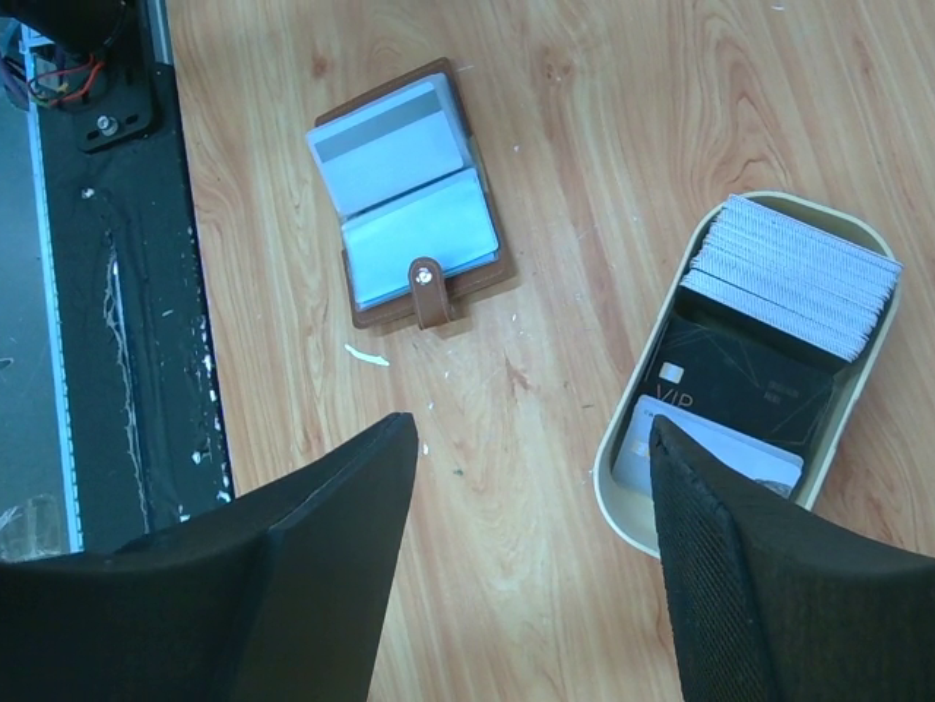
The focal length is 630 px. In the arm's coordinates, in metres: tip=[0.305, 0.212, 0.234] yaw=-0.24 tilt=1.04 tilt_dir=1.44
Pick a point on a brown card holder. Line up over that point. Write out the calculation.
Brown card holder: pixel (425, 303)
Going straight down, the gripper lands at: (602, 441)
Offset right in the picture ≈ -0.105 m
Offset up in the picture ≈ 0.078 m
Picture right, in the arm's axes = (cos(yaw), sin(yaw)) = (cos(-0.24), sin(-0.24)) = (0.971, -0.238)
Picture up, in the arm's axes = (-sin(yaw), cos(yaw)) = (0.238, 0.971)
Move = offset right * picture right + offset up * picture up = -0.105 * (0.971, -0.238) + 0.078 * (0.238, 0.971) = (-0.083, 0.101) m
Target = tip + move = (0.305, 0.212) + (-0.083, 0.101) = (0.222, 0.313) m
Length of the move = sqrt((-0.083)^2 + 0.101^2) = 0.131 m
Already lined up (within 0.02 m)? 0.131 >= 0.02, so no
